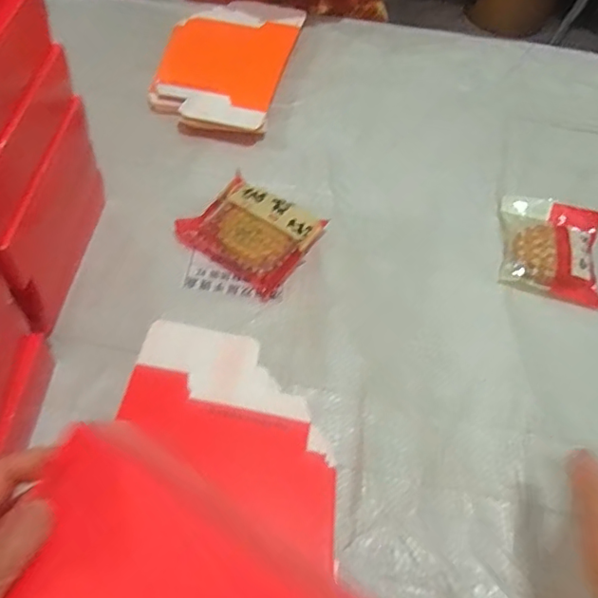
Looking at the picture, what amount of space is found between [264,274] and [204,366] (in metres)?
0.121

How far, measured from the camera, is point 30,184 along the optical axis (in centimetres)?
37.9

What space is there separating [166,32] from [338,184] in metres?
0.356

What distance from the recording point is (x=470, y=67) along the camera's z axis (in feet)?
2.661

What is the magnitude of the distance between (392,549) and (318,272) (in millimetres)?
257

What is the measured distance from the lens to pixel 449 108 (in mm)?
737

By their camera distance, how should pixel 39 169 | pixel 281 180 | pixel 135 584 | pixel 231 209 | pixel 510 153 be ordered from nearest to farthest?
pixel 135 584 → pixel 39 169 → pixel 231 209 → pixel 281 180 → pixel 510 153

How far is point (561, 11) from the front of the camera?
2082 mm

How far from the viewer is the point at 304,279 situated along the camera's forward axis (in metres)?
0.553

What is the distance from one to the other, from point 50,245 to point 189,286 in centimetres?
14.5

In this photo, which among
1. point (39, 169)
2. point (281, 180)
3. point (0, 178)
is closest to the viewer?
point (0, 178)

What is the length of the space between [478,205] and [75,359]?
0.461 metres

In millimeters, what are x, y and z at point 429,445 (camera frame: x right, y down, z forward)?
(106, 119, 466)

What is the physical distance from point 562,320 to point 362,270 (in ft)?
0.651

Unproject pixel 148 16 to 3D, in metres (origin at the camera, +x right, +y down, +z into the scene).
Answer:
(-0.220, -0.413, 0.766)

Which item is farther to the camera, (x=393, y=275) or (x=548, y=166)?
(x=548, y=166)

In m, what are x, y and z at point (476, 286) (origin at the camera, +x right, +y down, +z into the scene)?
(0.180, -0.014, 0.573)

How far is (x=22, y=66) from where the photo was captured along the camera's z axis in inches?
13.77

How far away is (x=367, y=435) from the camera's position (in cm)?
46.4

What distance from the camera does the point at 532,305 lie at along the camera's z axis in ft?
1.851

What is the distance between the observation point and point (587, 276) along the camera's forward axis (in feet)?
1.879

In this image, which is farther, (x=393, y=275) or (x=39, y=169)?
(x=393, y=275)

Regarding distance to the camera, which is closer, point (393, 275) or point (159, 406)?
point (159, 406)
